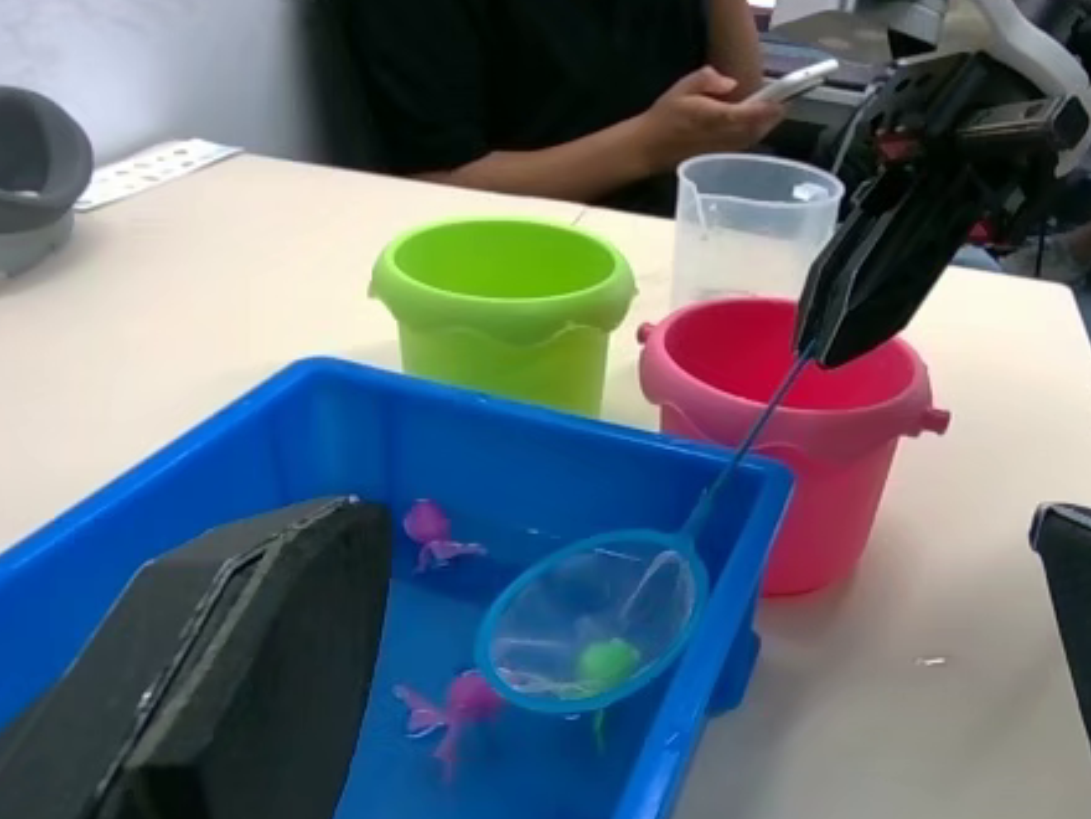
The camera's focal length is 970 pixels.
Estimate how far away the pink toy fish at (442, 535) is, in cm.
40.7
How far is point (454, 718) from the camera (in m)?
0.314
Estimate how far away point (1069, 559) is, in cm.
9.5
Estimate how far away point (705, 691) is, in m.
0.251
